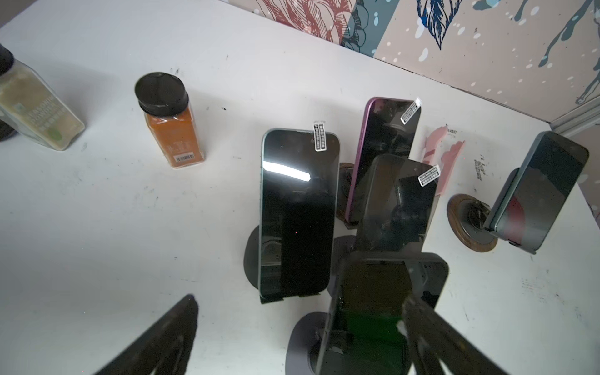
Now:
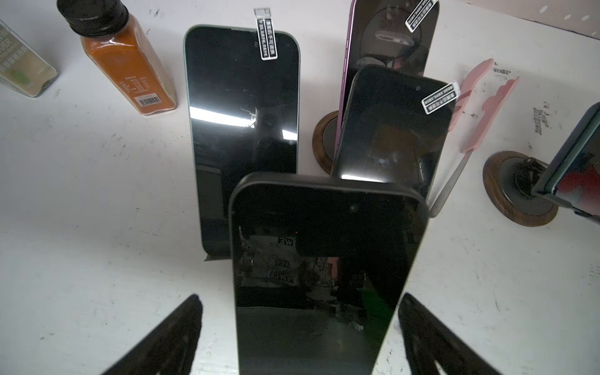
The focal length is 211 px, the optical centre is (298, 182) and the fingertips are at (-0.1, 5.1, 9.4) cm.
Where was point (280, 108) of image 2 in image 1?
[325, 183]
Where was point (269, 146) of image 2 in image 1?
[316, 210]
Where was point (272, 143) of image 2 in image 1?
[318, 208]
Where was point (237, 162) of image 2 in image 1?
[291, 222]
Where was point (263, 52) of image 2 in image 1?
[317, 146]
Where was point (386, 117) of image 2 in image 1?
[396, 188]
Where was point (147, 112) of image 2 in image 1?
[179, 165]
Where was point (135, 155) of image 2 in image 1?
[168, 206]
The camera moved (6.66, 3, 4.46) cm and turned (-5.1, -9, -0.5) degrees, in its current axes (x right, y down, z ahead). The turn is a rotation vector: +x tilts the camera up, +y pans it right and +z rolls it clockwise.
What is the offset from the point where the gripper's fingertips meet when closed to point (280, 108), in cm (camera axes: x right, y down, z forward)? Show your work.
Same point in image 1: (325, 183)
Lens distortion: small
With the camera's turn undone = (325, 183) rotated by (5.1, 9, 0.5) degrees = (360, 164)
Disparity in x = 360 - 280 = 80 px
Pixels from centre = 360 - 298 = 62 px
Depth = (focal length * move right - pixels from centre * move ahead) / disparity = (211 * 6.66 - 62 * 4.46) / 80 = (1405.26 - 276.52) / 80 = 1128.74 / 80 = 14.1 cm
Right of the camera: about -1.2 cm
Down from the camera: about -4.6 cm
From the fingertips = (right, down, depth) - fingertips = (-1.2, -4.6, 14.1) - (-0.1, 5.1, 9.4) = (-1.1, -9.7, 4.7) cm
Would closing now pinch that exact spot? no
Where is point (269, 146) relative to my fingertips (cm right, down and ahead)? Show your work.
Same point in image 1: (316, 210)
Lens distortion: small
With the camera's turn undone = (316, 210) rotated by (5.1, 9, 0.5) degrees = (350, 192)
Disparity in x = 350 - 269 = 81 px
Pixels from centre = 350 - 298 = 52 px
Depth = (focal length * move right - pixels from centre * move ahead) / disparity = (211 * 6.66 - 52 * 4.46) / 81 = (1405.26 - 231.92) / 81 = 1173.34 / 81 = 14.5 cm
Right of the camera: about -2.0 cm
Down from the camera: about -2.3 cm
From the fingertips = (right, down, depth) - fingertips = (-2.0, -2.3, 14.5) - (-0.1, 5.1, 9.4) = (-1.9, -7.4, 5.1) cm
Would closing now pinch that exact spot? no
